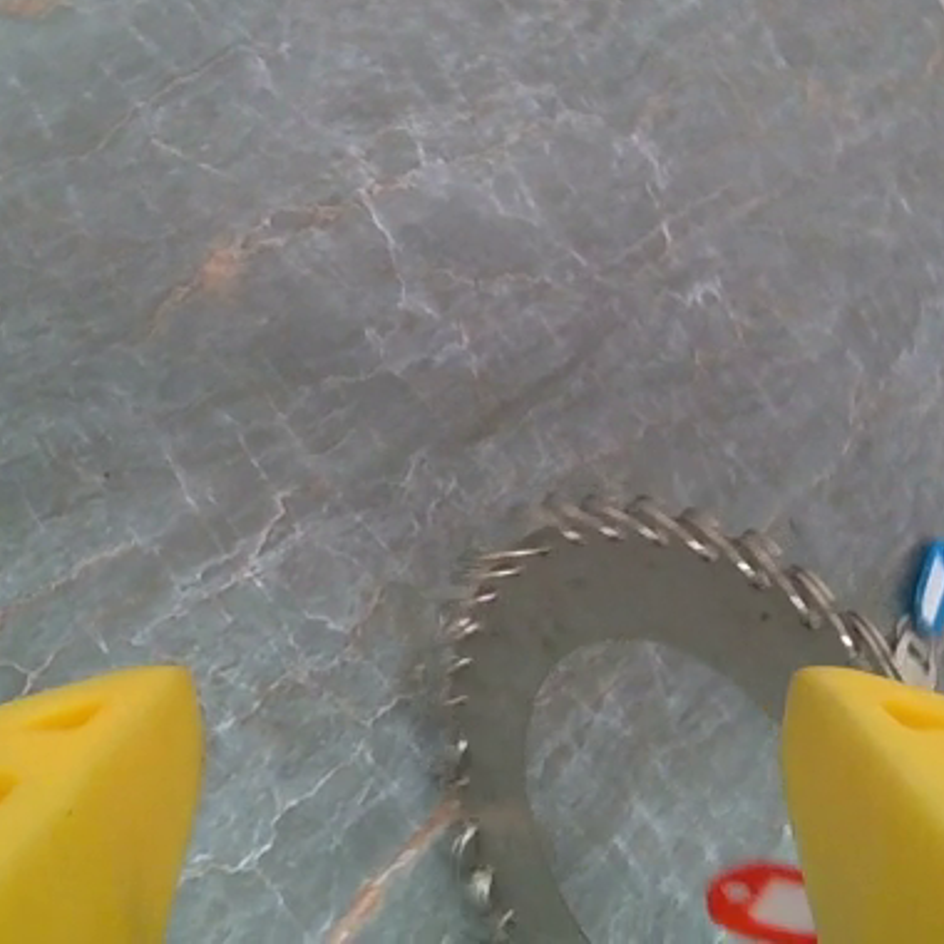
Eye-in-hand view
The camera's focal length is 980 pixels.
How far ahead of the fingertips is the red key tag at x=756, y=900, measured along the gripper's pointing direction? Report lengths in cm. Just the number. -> 12.8
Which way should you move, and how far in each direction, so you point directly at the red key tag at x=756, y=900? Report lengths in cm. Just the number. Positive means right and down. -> +8.3, +21.3
